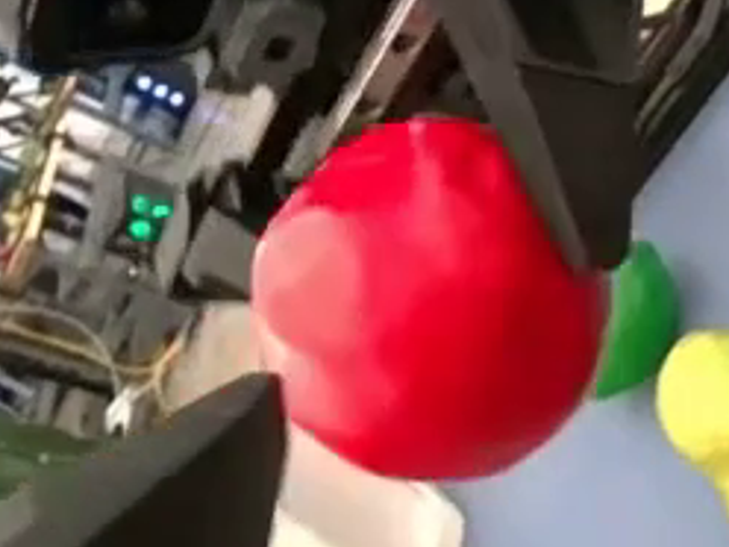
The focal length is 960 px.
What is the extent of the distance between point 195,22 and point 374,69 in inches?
1.63

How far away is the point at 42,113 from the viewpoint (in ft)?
17.573

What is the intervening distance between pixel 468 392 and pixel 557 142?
0.044 meters

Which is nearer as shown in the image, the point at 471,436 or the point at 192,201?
the point at 471,436

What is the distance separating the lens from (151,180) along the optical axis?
17.415 feet

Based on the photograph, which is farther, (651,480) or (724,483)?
(651,480)

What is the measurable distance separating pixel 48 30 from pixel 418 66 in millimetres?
77

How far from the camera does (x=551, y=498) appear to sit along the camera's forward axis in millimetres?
546

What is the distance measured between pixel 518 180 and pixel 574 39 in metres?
0.031

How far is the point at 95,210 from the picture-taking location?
5160 millimetres

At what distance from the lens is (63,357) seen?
4.957 metres

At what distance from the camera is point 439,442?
0.528 feet

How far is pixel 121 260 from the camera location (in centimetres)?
510.7

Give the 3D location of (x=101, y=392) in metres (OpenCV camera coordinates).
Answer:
(-1.292, 0.597, 5.027)

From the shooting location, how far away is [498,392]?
15.7 centimetres

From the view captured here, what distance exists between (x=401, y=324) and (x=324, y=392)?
1.9cm

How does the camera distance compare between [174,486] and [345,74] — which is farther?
[345,74]

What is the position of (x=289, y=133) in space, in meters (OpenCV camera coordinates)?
(-0.017, -0.034, 0.235)

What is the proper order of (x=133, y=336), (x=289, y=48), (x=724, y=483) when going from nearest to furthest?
(x=289, y=48)
(x=724, y=483)
(x=133, y=336)

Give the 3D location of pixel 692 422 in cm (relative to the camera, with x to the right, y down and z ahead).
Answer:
(13.5, 6.1, 37.6)

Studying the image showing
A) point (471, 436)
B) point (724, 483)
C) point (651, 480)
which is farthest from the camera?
point (651, 480)

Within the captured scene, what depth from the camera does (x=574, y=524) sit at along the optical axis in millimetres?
518
